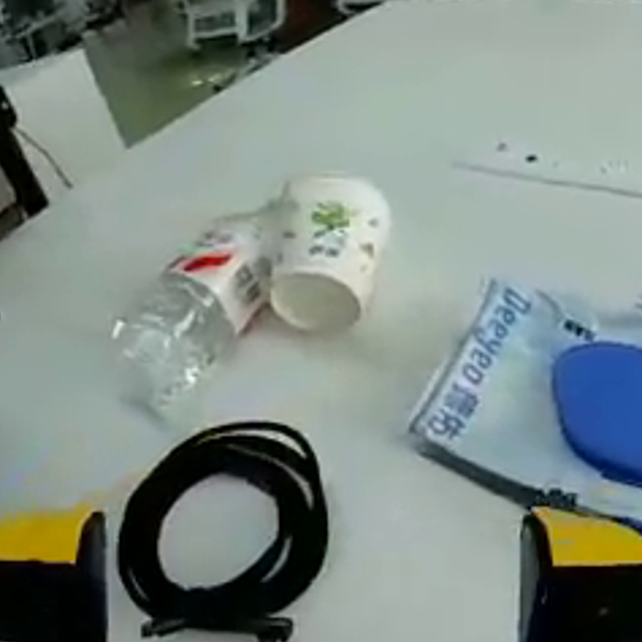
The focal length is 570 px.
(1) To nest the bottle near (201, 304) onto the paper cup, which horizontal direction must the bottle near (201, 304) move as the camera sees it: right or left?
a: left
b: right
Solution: b: right
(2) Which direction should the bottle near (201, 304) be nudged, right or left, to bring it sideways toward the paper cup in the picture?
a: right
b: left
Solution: a: right
